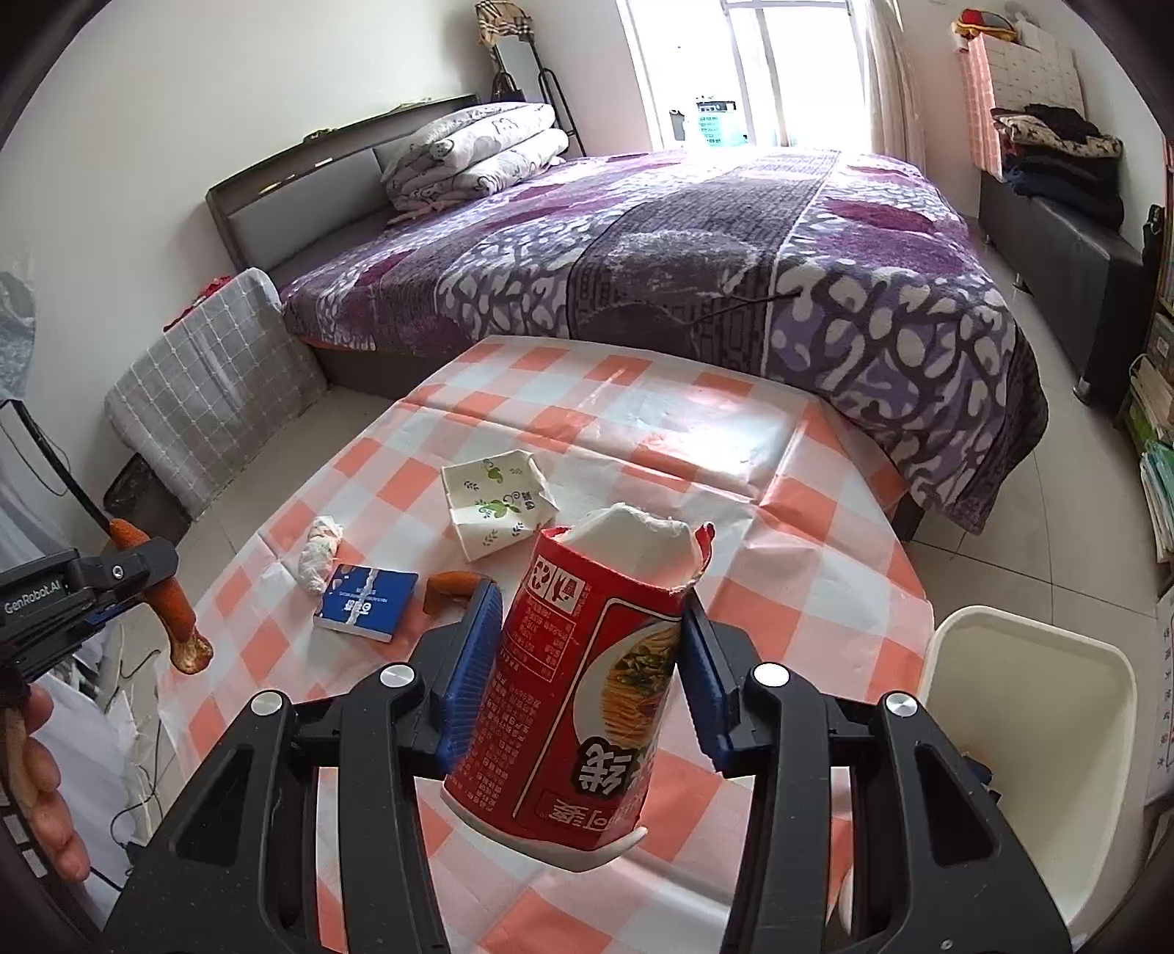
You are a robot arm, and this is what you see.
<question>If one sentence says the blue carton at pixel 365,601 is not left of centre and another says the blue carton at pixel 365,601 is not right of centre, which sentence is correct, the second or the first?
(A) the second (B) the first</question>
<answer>(A) the second</answer>
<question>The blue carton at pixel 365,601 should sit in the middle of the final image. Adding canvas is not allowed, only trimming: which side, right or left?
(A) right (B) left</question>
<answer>(A) right</answer>
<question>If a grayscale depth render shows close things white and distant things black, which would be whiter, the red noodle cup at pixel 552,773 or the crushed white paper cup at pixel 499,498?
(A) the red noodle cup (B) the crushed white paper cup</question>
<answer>(A) the red noodle cup</answer>
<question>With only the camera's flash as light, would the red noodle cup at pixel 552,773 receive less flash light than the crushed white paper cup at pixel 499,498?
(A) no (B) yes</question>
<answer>(A) no</answer>
